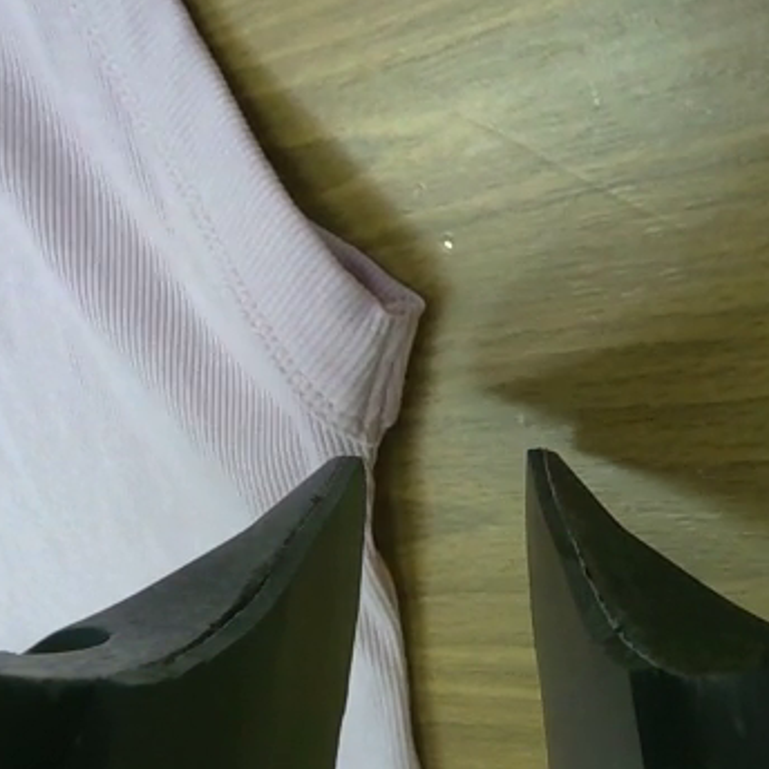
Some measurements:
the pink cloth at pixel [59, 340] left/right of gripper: Left.
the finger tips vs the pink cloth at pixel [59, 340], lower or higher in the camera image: Lower.
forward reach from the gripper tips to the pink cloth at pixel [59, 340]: 0.060 metres.
